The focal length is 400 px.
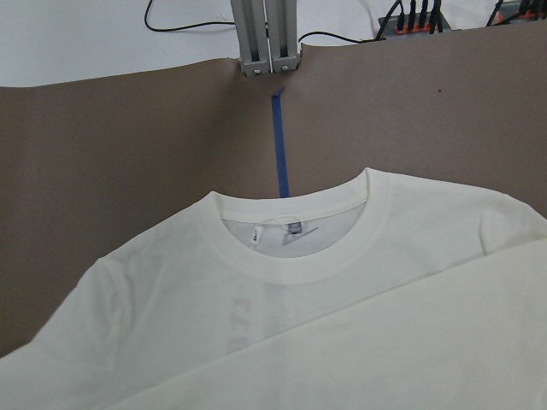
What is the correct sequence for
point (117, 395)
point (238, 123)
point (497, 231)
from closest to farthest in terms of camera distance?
point (117, 395)
point (497, 231)
point (238, 123)

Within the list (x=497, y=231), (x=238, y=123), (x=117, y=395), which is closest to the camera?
(x=117, y=395)

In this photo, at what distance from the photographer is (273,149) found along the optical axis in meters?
0.438

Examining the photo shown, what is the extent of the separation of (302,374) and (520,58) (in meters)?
0.423

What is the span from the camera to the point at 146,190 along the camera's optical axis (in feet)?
1.422

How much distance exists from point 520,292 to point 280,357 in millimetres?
233

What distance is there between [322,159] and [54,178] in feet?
0.993

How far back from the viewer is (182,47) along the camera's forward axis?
2.047ft

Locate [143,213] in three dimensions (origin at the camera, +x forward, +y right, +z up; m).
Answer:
(0.425, -0.141, -0.011)

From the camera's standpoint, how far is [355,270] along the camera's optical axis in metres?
0.388

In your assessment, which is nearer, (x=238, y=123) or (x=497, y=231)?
(x=497, y=231)

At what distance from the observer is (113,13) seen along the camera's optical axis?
657mm

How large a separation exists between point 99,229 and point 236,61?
0.816 ft

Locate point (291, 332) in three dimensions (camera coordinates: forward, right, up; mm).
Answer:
(372, 16, -122)

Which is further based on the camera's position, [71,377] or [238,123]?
[238,123]

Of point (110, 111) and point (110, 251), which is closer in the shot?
point (110, 251)

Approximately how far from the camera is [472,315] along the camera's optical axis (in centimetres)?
36.6

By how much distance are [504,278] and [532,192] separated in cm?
9.6

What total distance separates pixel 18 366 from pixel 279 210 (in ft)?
0.972

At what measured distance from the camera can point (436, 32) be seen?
0.556 m

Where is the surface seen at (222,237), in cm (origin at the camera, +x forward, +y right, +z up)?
(40.8, -5.4, -3.4)

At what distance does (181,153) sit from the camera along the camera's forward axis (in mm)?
445

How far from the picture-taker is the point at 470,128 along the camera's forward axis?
0.429 meters
